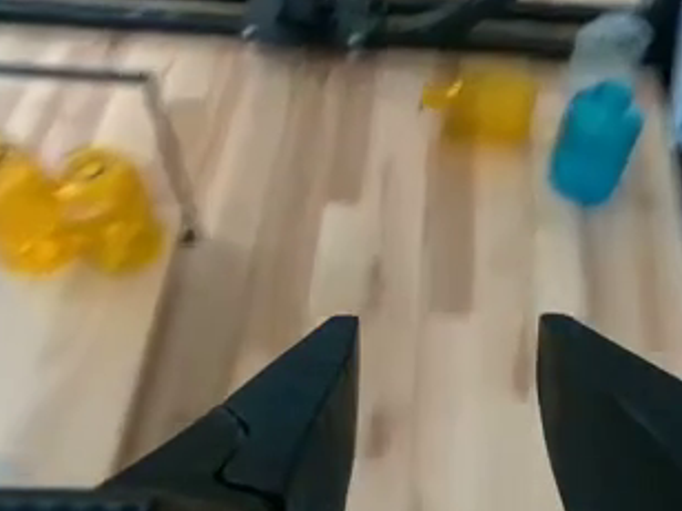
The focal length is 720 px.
Now find how far the spot at (x=233, y=182) is from the spot at (x=523, y=332). Give it in centimetres. Answer: approx 28.5 cm
Which object lies further away from the lens, the spot at (x=366, y=483) or the spot at (x=488, y=160)? Answer: That's the spot at (x=488, y=160).
Which one is farther, camera-wise: the spot at (x=470, y=149) or the spot at (x=581, y=122)? Answer: I think the spot at (x=470, y=149).
Is it the case that the spot at (x=523, y=332) is closer to the camera than the spot at (x=636, y=505)? (Y/N) Answer: N.
